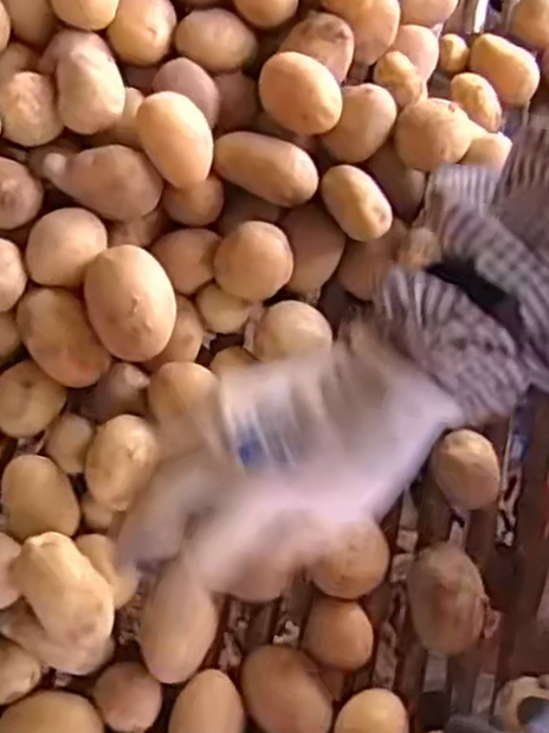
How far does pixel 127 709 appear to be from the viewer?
1.664 ft

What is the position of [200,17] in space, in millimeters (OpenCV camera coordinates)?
(-50, -234, 591)

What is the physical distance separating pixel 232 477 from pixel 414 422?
0.278ft

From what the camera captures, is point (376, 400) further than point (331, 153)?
No

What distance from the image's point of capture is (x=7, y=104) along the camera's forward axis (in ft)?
1.80

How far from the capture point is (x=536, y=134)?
0.40m

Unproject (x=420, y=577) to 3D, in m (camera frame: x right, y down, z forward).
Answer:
(0.089, 0.127, 0.539)

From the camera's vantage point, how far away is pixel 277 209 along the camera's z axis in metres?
0.58

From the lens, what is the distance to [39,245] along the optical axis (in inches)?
21.56

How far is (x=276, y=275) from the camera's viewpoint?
1.833 feet

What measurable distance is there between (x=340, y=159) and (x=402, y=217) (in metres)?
0.06

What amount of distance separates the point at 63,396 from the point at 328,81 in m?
0.26

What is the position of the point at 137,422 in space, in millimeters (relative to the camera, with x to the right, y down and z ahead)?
(-81, 33, 536)

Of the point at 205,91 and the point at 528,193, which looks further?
the point at 205,91

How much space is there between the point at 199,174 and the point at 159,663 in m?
0.29

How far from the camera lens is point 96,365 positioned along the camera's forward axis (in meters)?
0.54

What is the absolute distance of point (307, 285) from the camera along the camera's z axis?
590 mm

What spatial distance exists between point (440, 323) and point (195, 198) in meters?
0.24

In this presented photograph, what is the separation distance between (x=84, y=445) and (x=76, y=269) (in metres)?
0.11

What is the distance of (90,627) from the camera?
0.49 meters

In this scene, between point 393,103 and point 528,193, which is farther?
point 393,103
